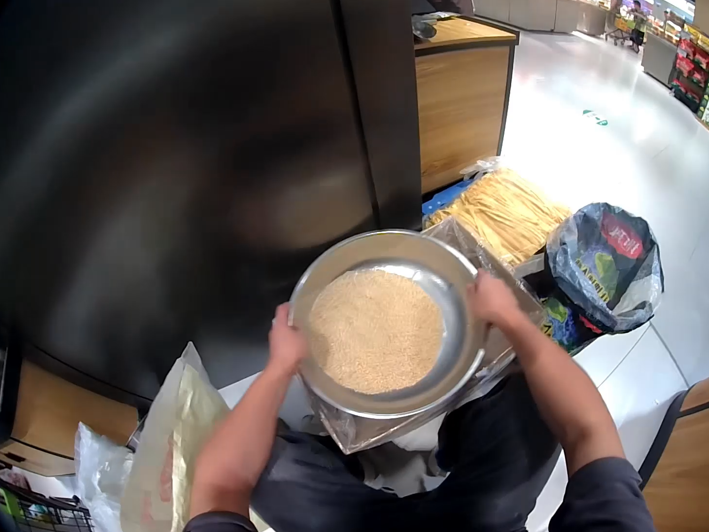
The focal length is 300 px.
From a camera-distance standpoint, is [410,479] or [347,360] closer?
[347,360]

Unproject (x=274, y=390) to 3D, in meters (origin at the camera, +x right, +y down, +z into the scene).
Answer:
(-0.121, 0.182, 0.399)

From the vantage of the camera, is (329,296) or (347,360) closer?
(347,360)

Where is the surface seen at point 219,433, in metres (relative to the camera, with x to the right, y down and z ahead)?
(-0.176, 0.213, 0.309)

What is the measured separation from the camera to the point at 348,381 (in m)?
0.551

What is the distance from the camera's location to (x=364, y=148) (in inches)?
18.99

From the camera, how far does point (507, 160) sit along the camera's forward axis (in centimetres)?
104.3

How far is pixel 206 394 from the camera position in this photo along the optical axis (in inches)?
17.74

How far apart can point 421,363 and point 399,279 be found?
19.2cm

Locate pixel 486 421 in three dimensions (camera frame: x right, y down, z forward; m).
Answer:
(0.211, 0.257, 0.405)

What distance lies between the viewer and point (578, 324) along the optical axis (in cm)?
44.0

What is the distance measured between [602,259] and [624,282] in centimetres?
8.1

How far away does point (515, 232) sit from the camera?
0.839 metres

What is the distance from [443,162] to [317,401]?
0.913 metres

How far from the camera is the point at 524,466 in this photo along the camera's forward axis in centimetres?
31.7

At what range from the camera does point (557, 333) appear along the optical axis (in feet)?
1.700

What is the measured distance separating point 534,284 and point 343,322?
0.435 m

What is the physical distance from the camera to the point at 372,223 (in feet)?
2.069

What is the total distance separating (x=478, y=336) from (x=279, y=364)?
34.1 centimetres

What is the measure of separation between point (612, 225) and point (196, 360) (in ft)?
2.821
